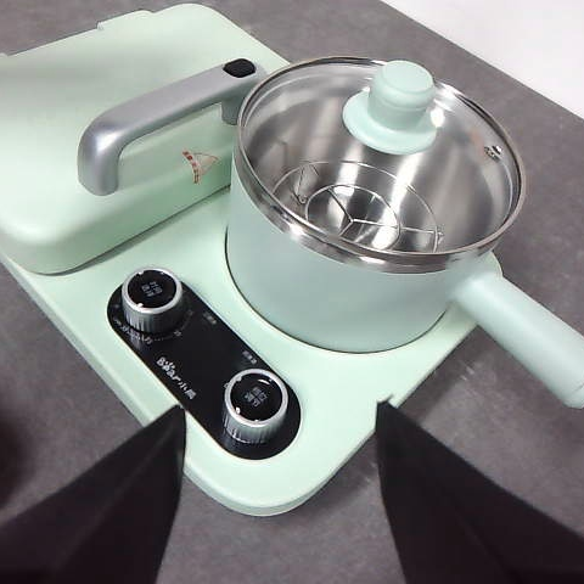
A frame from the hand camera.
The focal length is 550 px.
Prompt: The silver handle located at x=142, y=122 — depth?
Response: Looks like 0.31 m.

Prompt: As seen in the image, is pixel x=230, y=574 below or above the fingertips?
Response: In the image, pixel x=230, y=574 is below the fingertips.

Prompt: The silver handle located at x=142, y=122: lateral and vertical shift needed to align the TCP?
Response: 0.08 m left and 0.05 m up, roughly.

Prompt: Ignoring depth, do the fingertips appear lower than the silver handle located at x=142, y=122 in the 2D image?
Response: Yes.

